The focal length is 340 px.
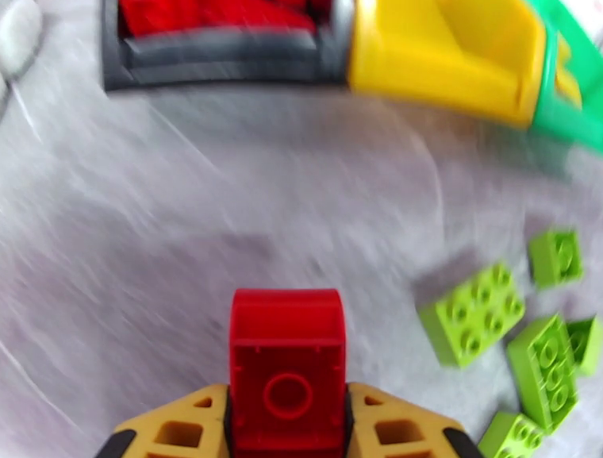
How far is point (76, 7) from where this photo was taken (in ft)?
0.620

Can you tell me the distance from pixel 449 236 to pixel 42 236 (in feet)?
0.695

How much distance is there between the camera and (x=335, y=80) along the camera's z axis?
141 mm

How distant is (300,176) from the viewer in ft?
0.520

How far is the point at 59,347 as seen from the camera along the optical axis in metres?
0.118

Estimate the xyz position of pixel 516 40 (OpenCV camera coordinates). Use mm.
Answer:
(135, -117, 144)

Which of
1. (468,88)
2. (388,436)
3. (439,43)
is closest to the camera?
(388,436)

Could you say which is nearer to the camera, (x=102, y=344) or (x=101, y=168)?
(x=102, y=344)

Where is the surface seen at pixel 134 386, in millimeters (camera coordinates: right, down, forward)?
(-73, 69, 120)

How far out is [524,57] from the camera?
0.466 ft

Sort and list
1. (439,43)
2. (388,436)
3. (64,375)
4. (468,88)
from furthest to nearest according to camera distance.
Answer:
(439,43)
(468,88)
(64,375)
(388,436)

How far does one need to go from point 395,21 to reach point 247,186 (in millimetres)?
175

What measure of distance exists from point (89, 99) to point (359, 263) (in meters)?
0.182

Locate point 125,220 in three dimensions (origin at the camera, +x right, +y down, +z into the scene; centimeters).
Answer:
(-8.3, -0.4, 14.1)

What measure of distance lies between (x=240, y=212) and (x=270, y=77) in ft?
0.208

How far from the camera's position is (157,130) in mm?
157

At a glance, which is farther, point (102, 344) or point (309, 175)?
point (309, 175)

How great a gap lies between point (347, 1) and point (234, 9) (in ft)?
0.245

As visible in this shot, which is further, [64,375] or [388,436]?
[64,375]

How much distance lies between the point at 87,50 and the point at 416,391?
0.292m

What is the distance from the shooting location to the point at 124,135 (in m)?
0.154

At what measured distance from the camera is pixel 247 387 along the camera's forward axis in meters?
0.077

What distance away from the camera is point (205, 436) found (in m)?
0.061
